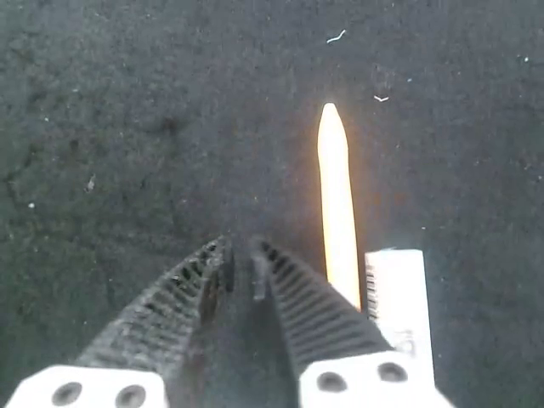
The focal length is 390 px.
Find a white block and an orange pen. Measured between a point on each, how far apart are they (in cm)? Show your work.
White block: pixel (398, 297), depth: about 13.1 cm
Orange pen: pixel (335, 195), depth: about 13.8 cm
Offset across the image: about 3.9 cm
Depth offset = 13.8 - 13.1 = 0.7 cm
Total distance = sqrt(offset across the image^2 + depth offset^2) = sqrt(3.9^2 + 0.7^2) = 4.0 cm
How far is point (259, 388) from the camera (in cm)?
14.0
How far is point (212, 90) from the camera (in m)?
0.156
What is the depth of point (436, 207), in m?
0.150
